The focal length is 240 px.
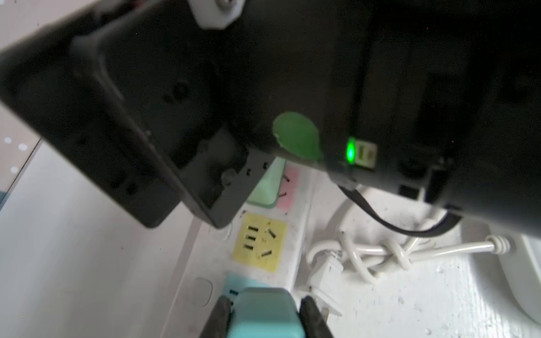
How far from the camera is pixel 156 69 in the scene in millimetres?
53

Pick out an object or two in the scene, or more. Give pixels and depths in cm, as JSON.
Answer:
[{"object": "long white power strip", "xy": [213, 257], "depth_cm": 17.4}]

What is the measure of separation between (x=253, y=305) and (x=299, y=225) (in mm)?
94

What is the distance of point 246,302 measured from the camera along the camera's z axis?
8.7 cm

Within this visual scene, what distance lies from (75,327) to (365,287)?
0.784 feet

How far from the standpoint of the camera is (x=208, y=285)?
166mm

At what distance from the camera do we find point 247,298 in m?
0.091

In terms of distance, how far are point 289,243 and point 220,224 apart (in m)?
0.095

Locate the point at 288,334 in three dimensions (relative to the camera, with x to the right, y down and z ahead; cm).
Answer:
(0.5, 4.7, 7.2)

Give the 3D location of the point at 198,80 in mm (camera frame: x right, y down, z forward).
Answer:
(-19, -22, 63)

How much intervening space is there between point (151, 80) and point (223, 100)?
21 millimetres

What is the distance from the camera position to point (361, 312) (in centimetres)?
17.3

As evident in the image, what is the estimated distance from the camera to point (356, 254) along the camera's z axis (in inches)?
6.36

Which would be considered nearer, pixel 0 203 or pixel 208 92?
pixel 208 92

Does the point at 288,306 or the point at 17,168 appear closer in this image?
the point at 288,306

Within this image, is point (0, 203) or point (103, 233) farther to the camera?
point (0, 203)

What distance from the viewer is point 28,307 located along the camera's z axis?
211mm

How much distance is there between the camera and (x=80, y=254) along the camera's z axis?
0.224m
